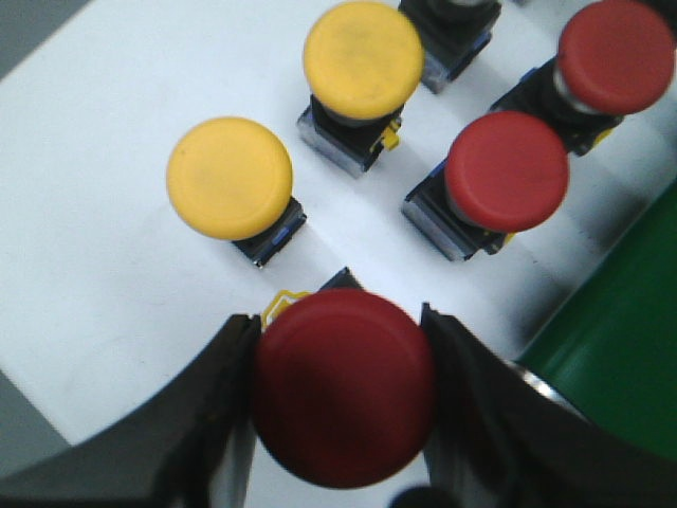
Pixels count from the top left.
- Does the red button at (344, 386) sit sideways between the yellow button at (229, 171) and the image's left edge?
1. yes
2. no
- 2
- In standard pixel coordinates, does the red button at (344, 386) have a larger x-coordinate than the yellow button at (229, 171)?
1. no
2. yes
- 2
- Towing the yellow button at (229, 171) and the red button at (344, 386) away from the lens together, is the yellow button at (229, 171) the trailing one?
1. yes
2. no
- 2
